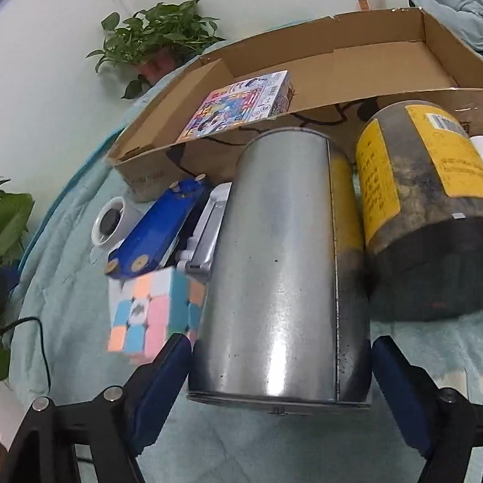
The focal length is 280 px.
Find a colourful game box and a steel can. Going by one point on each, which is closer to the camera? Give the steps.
Colourful game box: pixel (259, 98), depth ≈ 28.5 cm
Steel can: pixel (281, 342), depth ≈ 9.2 cm
Comparison: 9.2 < 28.5
Closer: steel can
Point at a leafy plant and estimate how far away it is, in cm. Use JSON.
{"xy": [176, 26], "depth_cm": 67.1}
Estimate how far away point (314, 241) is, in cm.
11.5
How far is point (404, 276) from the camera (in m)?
0.100
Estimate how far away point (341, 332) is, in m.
0.099
